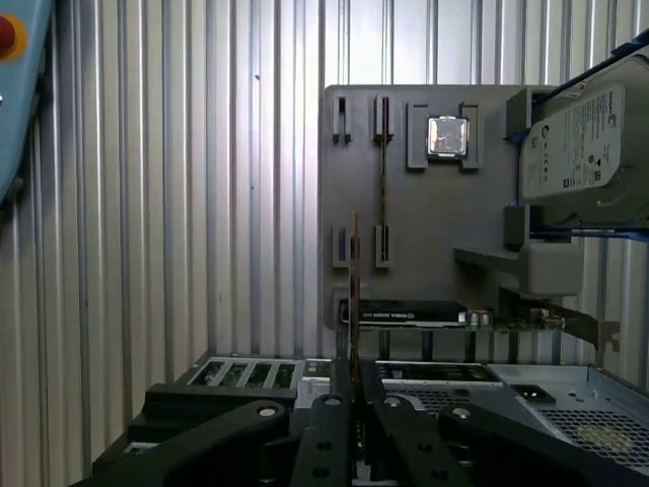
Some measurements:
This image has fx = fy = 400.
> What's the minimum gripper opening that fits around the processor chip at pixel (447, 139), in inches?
About 1.3 inches
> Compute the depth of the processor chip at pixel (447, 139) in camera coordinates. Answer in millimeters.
About 336 millimeters
